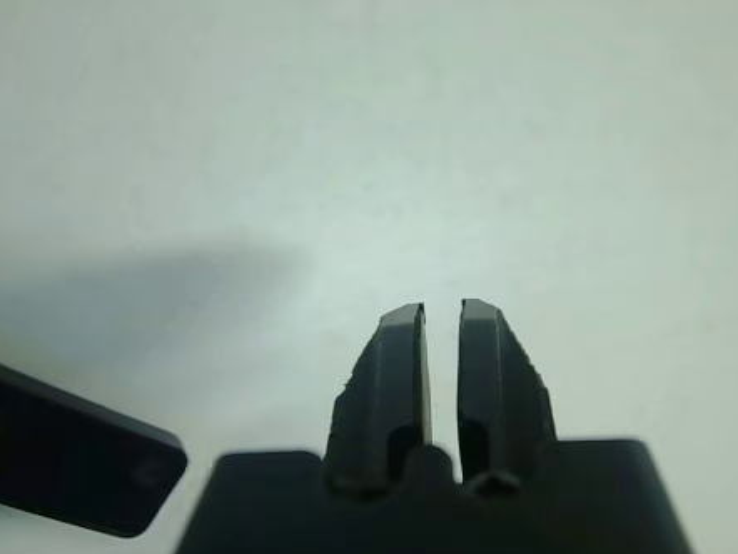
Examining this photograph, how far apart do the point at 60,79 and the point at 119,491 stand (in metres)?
0.108

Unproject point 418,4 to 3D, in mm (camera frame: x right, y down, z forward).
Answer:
(18, -93, 180)

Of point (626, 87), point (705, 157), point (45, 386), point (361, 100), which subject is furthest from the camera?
point (705, 157)

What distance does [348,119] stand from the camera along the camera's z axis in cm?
17.3

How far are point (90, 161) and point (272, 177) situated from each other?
0.047 meters

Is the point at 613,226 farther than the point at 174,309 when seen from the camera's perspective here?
Yes

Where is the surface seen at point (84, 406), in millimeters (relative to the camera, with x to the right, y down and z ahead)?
(-75, 35, 141)

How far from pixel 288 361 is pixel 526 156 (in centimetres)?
12.7

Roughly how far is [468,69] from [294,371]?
0.419ft

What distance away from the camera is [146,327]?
0.503ft

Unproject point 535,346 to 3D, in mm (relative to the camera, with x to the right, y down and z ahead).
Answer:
(77, 32, 220)

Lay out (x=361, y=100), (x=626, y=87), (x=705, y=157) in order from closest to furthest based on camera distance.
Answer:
(x=361, y=100) < (x=626, y=87) < (x=705, y=157)

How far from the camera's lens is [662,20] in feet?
0.764

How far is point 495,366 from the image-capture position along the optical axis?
0.272ft

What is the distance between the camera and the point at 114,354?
0.150 m

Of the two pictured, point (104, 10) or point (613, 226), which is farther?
point (613, 226)

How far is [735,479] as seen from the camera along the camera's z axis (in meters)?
0.327

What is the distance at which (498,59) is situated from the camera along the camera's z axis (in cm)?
19.6

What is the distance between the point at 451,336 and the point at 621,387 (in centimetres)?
12.4

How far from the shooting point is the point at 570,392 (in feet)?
0.773

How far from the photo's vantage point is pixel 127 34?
0.146 metres

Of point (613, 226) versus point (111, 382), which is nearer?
point (111, 382)

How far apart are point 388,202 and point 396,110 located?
31mm
